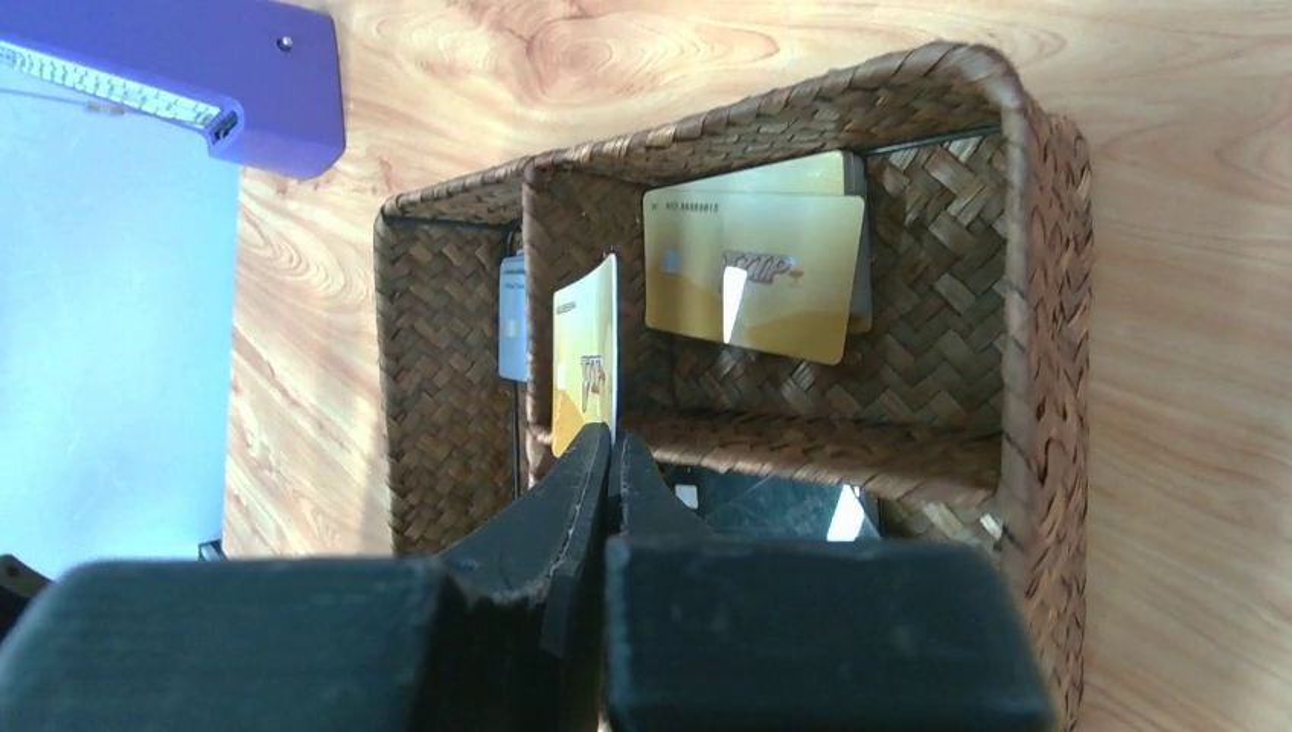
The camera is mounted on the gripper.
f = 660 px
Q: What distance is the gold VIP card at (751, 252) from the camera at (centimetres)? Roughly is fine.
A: Around 23 cm.
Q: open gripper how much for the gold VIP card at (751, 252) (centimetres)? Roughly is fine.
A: Around 5 cm.
